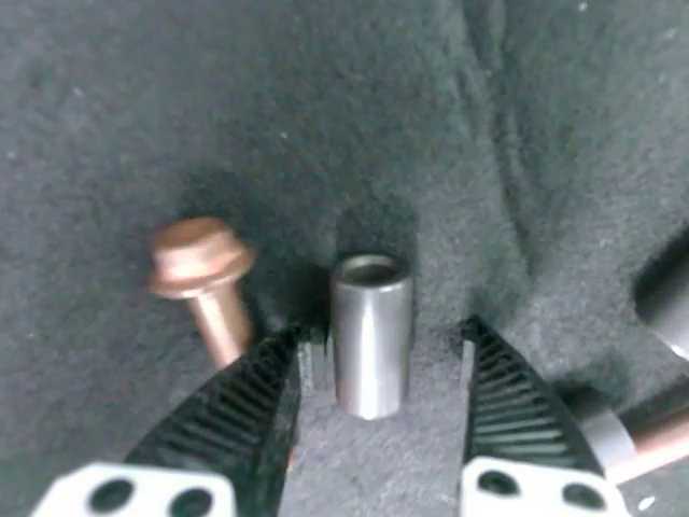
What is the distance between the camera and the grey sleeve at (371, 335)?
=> The grey sleeve at (371, 335) sits 105 mm from the camera.
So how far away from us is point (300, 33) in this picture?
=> Point (300, 33) sits 85 mm from the camera.
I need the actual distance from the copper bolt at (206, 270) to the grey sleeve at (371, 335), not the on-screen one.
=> Measured in 3D, the distance from the copper bolt at (206, 270) to the grey sleeve at (371, 335) is 38 mm.
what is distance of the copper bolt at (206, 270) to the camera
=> The camera sees the copper bolt at (206, 270) at a depth of 105 mm.
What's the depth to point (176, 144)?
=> The distance between the camera and point (176, 144) comes out to 96 mm.
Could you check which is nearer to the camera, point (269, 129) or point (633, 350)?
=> Of point (269, 129) and point (633, 350), the shallower in depth is point (269, 129).
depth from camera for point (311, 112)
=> The camera depth at point (311, 112) is 93 mm.
